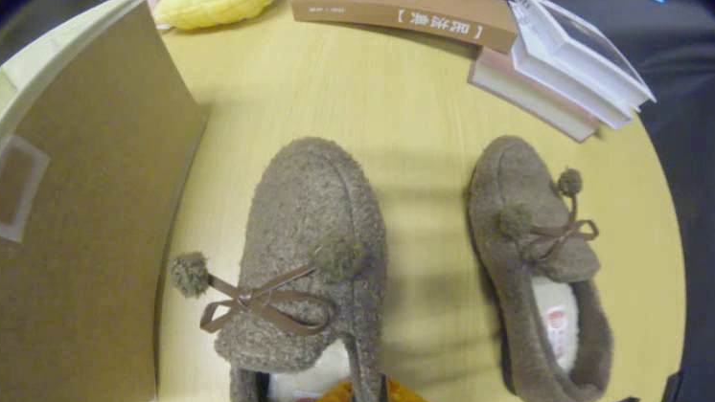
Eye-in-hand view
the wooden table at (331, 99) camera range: 29.0 centimeters.
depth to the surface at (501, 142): 21.8 centimeters.
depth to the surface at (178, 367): 17.4 centimeters.
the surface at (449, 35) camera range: 31.4 centimeters.
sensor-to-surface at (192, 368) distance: 17.5 centimeters.
